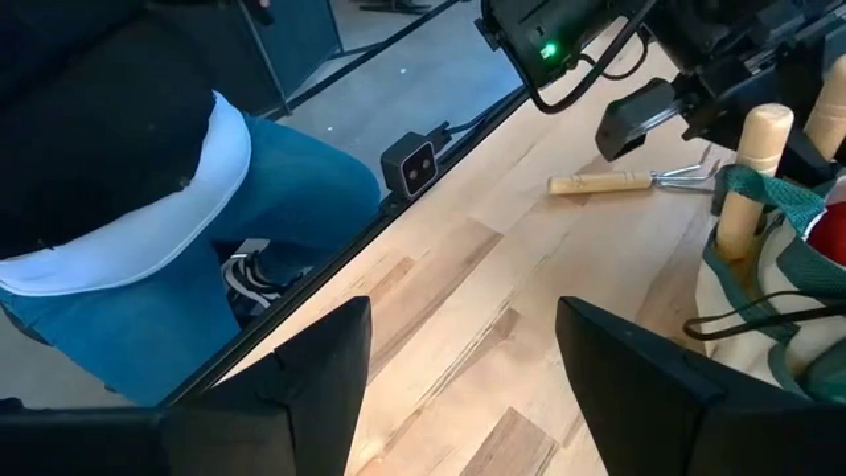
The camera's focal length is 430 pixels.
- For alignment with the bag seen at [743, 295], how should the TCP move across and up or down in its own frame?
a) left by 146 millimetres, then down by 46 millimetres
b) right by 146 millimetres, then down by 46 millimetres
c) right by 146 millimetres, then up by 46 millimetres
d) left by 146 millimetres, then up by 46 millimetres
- b
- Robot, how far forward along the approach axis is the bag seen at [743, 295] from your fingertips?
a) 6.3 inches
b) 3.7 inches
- b
